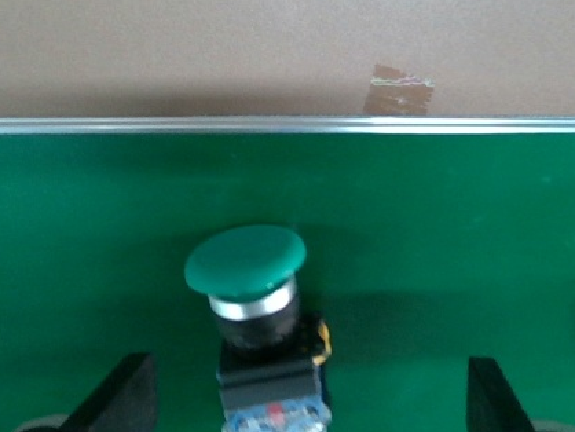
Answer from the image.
Measure how far pixel (163,11) and the green button near (259,340) are from each other.
5.8 inches
What depth would a depth sensor at the camera report for the green button near (259,340)?
7.0 inches
I'm trying to tell which is farther from the camera, pixel (273,357) or pixel (475,59).
pixel (475,59)
How far off is pixel (391,73) from whoever took this picture?
9.3 inches
